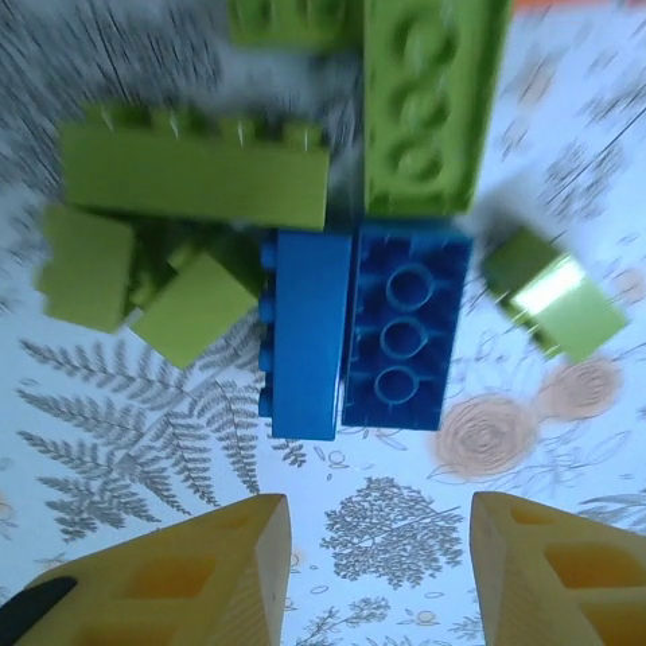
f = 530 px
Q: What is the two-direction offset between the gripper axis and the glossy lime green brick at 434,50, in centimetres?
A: 1.2 cm right, 7.6 cm up
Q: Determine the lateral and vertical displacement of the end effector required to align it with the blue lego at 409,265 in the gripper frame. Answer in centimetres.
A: 0.9 cm right, 2.3 cm up
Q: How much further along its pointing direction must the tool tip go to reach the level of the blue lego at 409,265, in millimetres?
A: 69 mm
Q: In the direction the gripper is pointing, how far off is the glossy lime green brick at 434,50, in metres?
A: 0.065 m
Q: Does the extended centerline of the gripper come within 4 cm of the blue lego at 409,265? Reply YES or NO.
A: YES
